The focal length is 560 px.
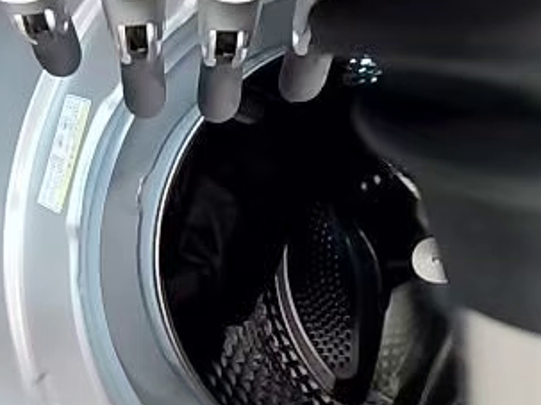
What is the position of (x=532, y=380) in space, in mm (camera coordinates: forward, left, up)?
(67, -29, -20)

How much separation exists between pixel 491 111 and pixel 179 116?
339 mm

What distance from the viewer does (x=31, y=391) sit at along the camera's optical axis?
379mm

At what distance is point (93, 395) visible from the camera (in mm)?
358

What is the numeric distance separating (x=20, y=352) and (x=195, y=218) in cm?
16.2

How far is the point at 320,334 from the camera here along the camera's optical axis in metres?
0.679

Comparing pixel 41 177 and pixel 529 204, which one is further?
pixel 41 177

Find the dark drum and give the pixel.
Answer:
(322, 302)

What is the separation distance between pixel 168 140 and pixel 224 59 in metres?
0.247

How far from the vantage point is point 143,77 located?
0.166 metres

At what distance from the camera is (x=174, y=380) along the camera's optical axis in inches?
14.53

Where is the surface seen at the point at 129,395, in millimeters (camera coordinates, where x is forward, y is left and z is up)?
(347, 91, -124)

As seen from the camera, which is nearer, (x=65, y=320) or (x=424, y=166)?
(x=424, y=166)

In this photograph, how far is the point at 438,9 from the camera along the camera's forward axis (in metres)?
0.053

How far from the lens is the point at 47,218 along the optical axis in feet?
1.259

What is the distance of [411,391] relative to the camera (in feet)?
2.079

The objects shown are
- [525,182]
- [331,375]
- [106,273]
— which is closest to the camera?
[525,182]

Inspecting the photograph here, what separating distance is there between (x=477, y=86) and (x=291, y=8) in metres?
0.277
